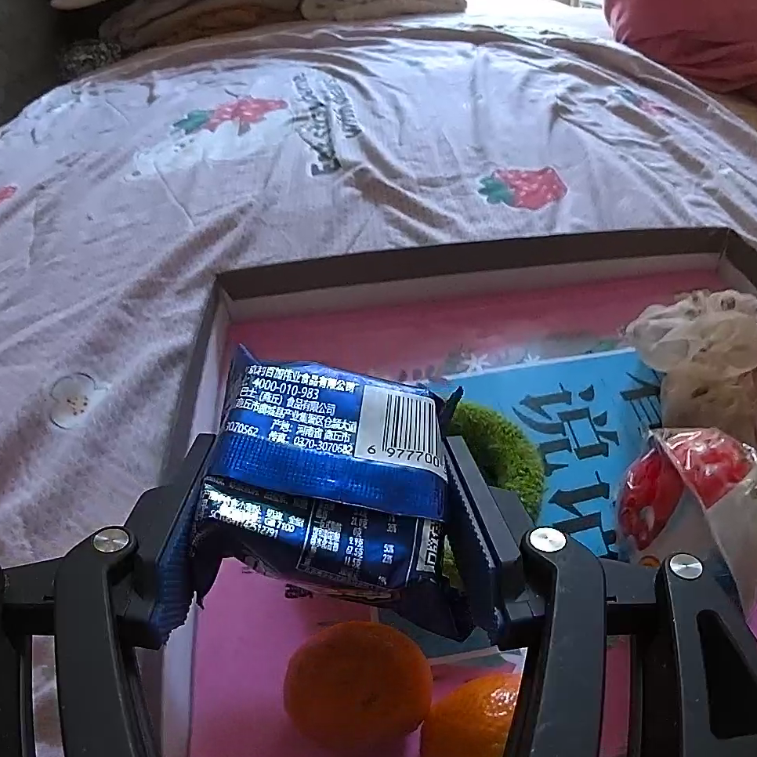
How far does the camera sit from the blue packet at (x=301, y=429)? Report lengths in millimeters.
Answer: about 101 mm
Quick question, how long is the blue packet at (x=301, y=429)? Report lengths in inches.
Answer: about 1.9 in
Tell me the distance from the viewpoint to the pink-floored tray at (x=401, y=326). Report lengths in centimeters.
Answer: about 22.5 cm
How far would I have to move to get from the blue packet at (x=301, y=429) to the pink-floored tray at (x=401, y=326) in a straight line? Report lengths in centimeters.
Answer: about 13.1 cm
